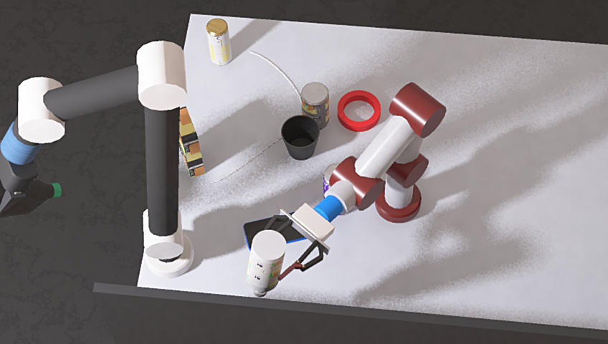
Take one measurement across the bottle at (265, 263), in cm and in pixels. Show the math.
Actual span ≈ 6.3 cm
Opposite edges: (249, 260), (281, 266)
Span in the image = √((281 - 249)² + (266 - 260)²) = 33 px
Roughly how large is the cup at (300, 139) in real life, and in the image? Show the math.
Actual span ≈ 10.7 cm
Opposite edges: (300, 115), (300, 160)
Span in the image = 160 - 115 = 45 px
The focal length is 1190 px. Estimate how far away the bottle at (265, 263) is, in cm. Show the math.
Distance from the camera = focal length × actual span / span in the image = 1190 × 6.3 / 33 = 227.2 cm
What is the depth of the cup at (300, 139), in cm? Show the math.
Distance from the camera = focal length × actual span / span in the image = 1190 × 10.7 / 45 = 283.0 cm
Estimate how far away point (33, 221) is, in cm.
362.2
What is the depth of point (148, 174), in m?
2.381
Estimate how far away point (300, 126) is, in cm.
285.4
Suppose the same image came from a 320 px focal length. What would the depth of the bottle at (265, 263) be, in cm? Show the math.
Distance from the camera = focal length × actual span / span in the image = 320 × 6.3 / 33 = 61.1 cm
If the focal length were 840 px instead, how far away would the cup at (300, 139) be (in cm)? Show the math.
Distance from the camera = focal length × actual span / span in the image = 840 × 10.7 / 45 = 199.7 cm
